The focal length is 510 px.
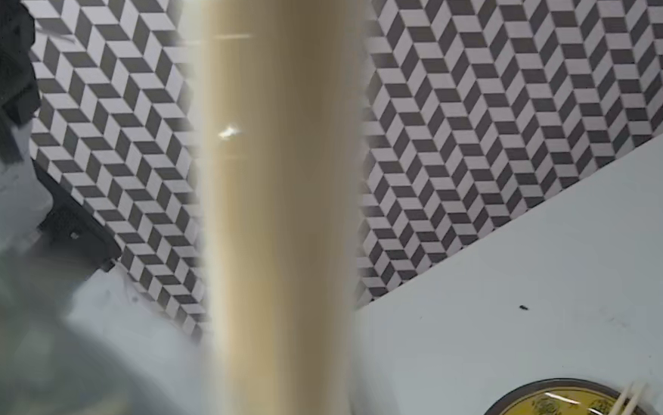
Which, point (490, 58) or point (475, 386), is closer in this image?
point (475, 386)

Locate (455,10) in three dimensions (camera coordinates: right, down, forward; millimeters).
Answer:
(129, -196, 590)

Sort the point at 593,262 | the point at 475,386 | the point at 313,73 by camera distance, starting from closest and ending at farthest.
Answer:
the point at 313,73
the point at 475,386
the point at 593,262

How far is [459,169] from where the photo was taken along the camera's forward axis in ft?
2.217

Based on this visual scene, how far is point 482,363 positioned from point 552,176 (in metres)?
0.274

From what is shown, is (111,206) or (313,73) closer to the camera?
(313,73)

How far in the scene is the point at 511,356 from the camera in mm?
537

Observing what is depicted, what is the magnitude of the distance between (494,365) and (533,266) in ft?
0.428

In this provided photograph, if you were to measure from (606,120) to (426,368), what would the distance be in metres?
0.364

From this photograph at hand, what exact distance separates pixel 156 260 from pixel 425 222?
36.8cm

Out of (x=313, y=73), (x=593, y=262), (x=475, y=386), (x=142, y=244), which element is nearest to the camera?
(x=313, y=73)

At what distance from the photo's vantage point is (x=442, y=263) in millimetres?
684

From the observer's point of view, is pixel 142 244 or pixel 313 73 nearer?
pixel 313 73

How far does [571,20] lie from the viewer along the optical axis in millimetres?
620

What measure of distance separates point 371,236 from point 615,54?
13.25 inches

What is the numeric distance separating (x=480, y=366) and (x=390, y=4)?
369 mm

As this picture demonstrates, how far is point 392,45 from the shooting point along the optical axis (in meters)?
0.594

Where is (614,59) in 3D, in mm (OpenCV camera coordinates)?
(317, -156, 649)

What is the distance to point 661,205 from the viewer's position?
23.50 inches

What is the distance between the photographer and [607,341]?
0.504 m

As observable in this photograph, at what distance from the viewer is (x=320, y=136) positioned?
0.175 feet

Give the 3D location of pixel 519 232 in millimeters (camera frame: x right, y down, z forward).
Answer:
(226, 31, 666)

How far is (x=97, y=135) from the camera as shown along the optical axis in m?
0.583
